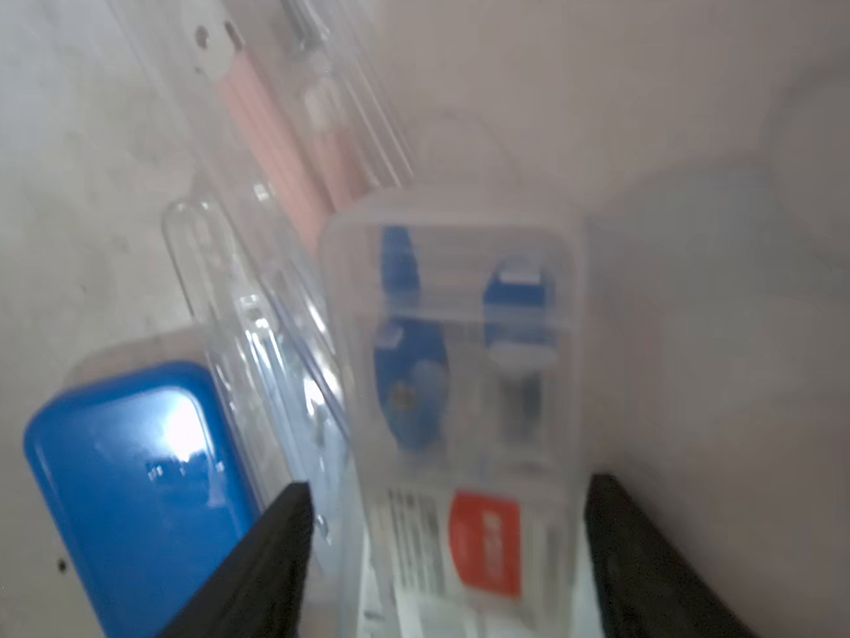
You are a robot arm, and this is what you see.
distance left right from fingers to the blue case @ x=131, y=454? Tell me briefly. 7.9 cm left, approximately.
How far does the TCP still need to travel forward to reach the level of the blue case @ x=131, y=454? Answer in a sentence. The blue case @ x=131, y=454 is 1.7 cm ahead.
